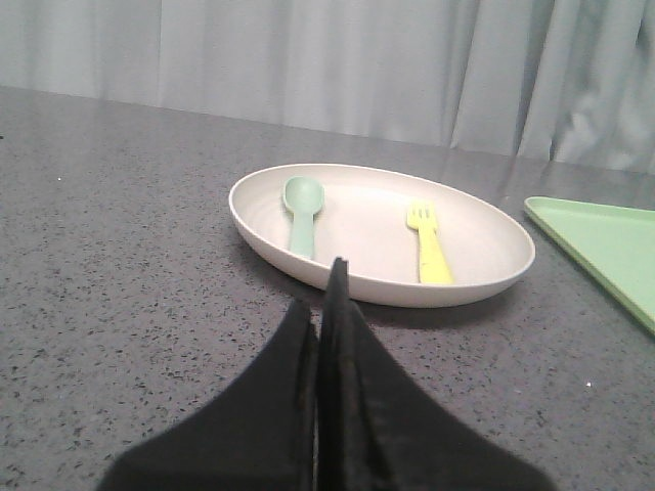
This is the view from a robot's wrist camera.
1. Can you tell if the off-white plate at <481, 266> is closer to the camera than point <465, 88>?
yes
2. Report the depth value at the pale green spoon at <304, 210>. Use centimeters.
40.4 cm
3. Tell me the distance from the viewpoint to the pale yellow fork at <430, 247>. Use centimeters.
37.7 cm
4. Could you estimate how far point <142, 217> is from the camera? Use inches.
15.1 in
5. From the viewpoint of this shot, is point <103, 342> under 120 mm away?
no
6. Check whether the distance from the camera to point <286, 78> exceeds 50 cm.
yes
